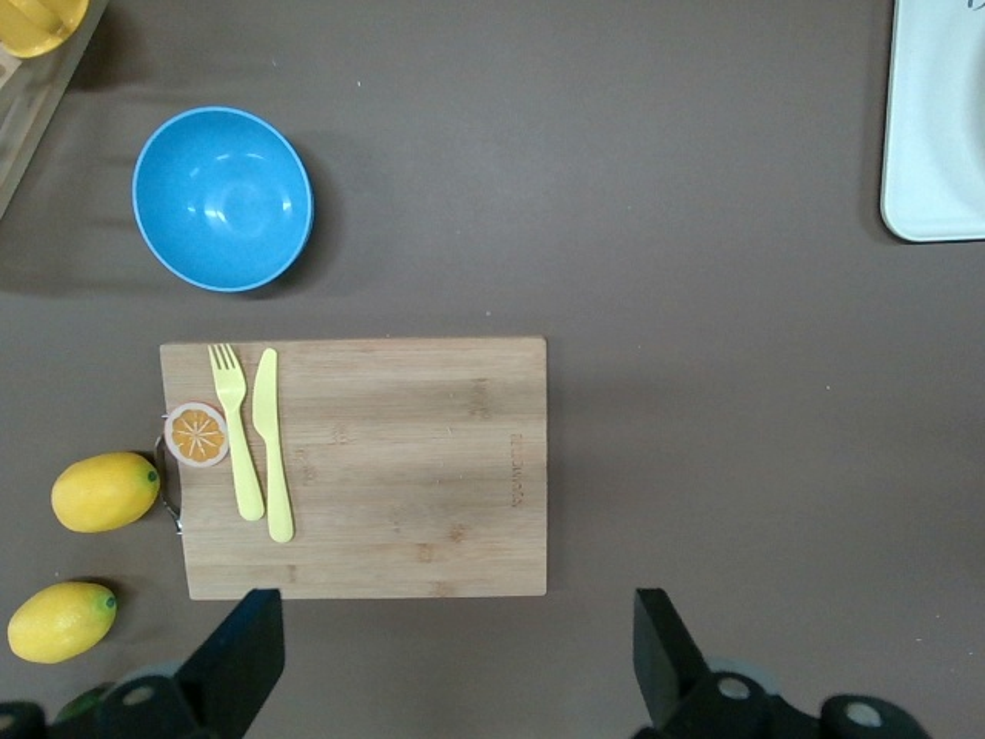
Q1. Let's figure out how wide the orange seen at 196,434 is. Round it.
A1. 2 in

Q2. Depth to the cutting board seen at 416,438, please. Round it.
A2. 20 in

